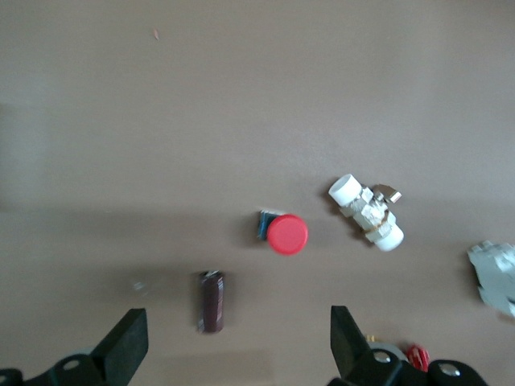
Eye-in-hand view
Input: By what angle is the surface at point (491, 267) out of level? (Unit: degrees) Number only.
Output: 85
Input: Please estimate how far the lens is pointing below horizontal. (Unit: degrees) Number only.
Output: 81
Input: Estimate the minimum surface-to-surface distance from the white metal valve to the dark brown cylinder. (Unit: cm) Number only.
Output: 14.6
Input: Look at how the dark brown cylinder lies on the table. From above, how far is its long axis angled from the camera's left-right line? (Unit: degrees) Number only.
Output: 89
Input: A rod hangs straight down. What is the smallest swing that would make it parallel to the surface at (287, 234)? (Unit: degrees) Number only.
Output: 87
